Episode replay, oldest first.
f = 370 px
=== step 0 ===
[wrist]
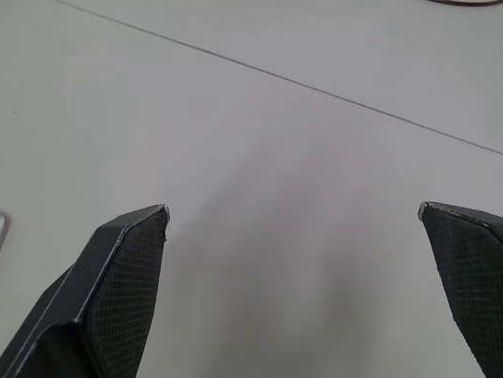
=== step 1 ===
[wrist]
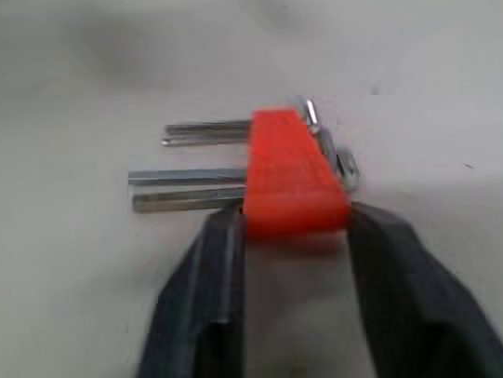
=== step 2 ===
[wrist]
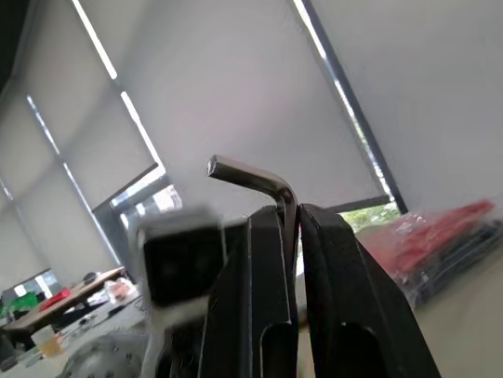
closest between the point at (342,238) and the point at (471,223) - the point at (342,238)
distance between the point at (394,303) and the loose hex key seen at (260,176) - 4.8 cm
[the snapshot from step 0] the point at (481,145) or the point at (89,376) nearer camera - the point at (89,376)
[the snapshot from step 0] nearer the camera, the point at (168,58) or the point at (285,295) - the point at (285,295)
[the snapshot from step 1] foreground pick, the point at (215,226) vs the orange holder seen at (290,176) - the point at (215,226)
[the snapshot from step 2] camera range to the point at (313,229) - 8.2 cm
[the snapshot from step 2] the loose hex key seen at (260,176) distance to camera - 10.0 cm
